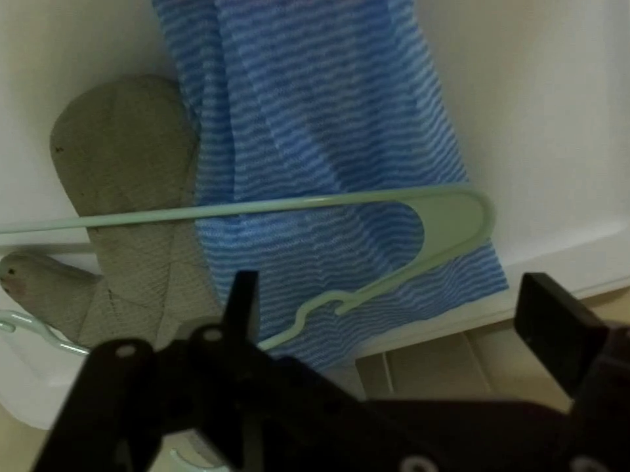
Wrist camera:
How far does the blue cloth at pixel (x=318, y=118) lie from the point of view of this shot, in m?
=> I'd estimate 0.269 m.
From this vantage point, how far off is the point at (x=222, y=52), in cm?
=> I'd estimate 24.3 cm.
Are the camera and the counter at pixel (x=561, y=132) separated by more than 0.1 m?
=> yes
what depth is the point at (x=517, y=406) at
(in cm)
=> Close to 9.7 cm.
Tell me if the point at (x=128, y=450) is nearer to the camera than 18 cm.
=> yes
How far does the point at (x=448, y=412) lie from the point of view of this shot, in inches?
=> The point at (x=448, y=412) sits about 3.7 in away.
